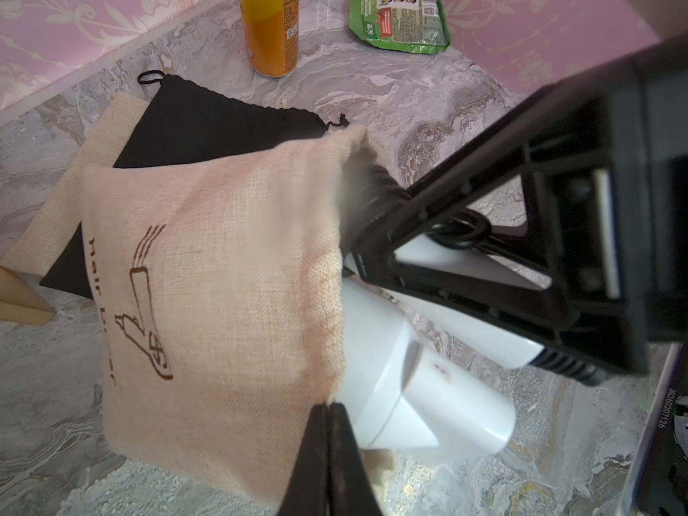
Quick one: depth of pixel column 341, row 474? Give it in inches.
about 2.6 inches
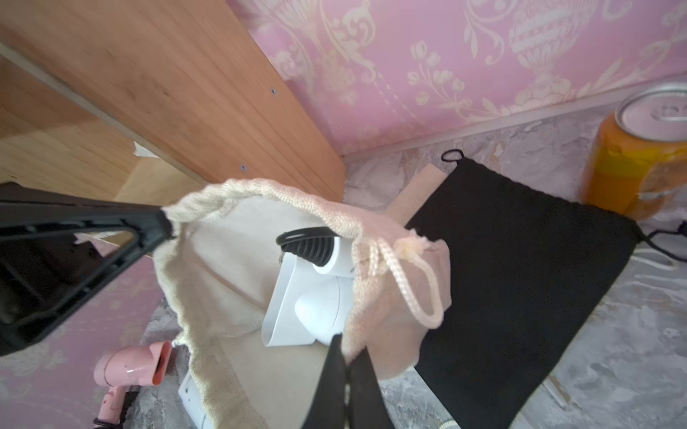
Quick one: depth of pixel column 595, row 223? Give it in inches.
about 9.5 inches
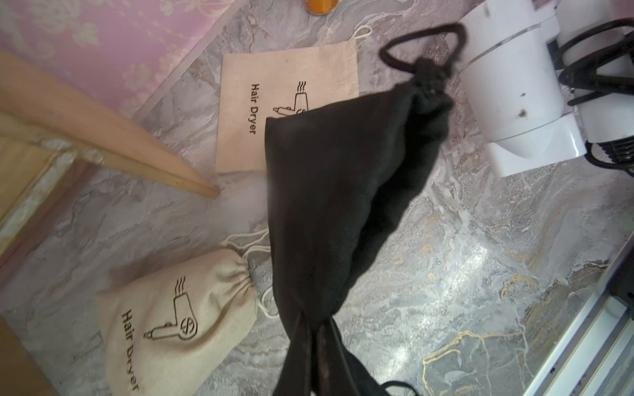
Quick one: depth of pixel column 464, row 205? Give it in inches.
about 12.9 inches
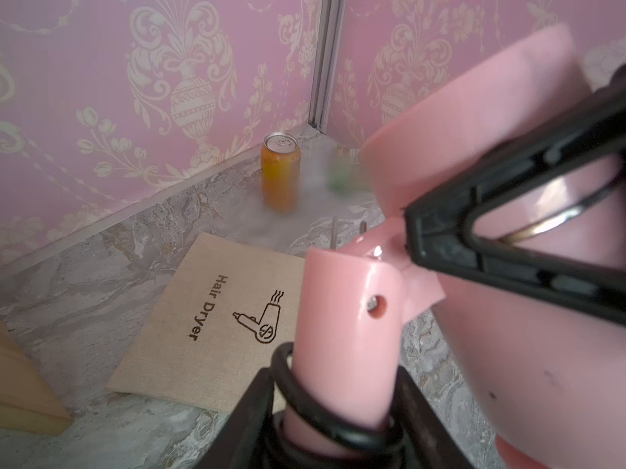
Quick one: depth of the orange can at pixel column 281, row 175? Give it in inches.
about 16.8 inches
